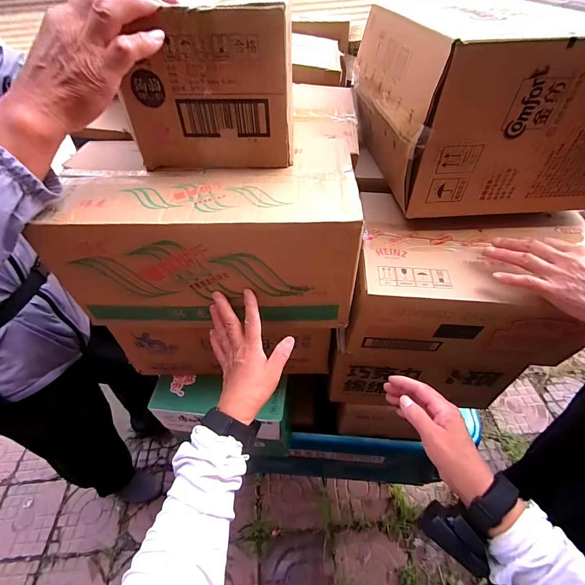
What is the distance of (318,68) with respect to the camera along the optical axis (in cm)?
67.0

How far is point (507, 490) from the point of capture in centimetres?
33.7

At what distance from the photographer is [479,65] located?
36.0 centimetres

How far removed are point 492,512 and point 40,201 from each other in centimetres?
58.3

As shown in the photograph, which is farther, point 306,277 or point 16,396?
point 16,396

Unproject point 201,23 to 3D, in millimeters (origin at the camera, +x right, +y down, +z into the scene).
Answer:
(-94, -275, 335)

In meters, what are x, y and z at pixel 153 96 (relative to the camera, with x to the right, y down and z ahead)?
(-0.163, -0.230, 0.383)

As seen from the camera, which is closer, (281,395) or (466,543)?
(466,543)

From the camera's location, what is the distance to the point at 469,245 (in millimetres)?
505

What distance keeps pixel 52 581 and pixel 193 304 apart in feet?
4.377

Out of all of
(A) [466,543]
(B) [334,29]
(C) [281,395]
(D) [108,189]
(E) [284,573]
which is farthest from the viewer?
(E) [284,573]

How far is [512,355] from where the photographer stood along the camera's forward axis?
1.841ft

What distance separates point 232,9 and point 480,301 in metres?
0.445

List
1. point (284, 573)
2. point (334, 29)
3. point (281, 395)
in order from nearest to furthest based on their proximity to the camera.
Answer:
1. point (281, 395)
2. point (334, 29)
3. point (284, 573)

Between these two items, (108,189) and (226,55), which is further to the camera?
(108,189)

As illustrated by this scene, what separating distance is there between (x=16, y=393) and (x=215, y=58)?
741mm

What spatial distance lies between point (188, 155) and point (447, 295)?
39.6cm

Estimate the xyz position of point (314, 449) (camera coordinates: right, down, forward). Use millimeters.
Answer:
(57, 412, 848)

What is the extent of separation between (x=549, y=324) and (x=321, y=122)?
19.00 inches

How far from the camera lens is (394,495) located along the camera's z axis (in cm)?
118.2

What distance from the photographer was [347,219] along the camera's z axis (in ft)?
1.169

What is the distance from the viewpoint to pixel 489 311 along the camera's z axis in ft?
1.509

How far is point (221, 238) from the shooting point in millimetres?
377
